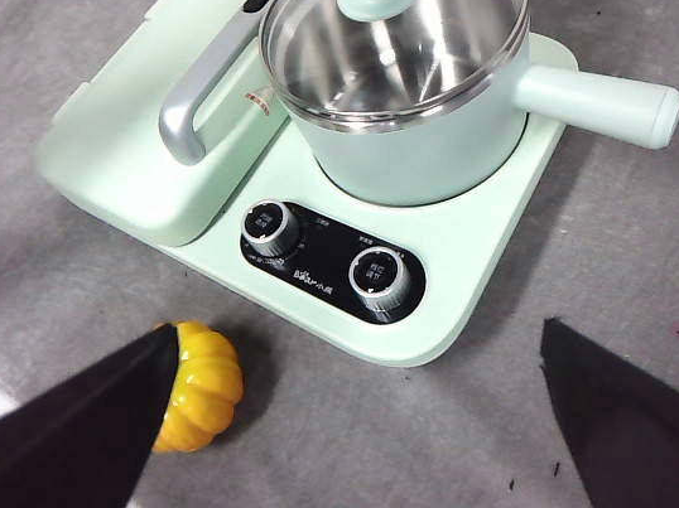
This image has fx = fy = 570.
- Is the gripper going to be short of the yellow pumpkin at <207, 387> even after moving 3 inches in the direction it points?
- yep
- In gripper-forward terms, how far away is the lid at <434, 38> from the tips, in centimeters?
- Around 22.8 centimeters to go.
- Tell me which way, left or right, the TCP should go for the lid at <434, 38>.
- It's right for the lid at <434, 38>.
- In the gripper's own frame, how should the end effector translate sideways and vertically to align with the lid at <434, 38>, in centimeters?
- It's 4.2 centimeters to the right and 4.3 centimeters up in the gripper's frame.
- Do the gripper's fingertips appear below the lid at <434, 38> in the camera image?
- Yep.
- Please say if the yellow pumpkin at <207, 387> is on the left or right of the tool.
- Left, that's it.
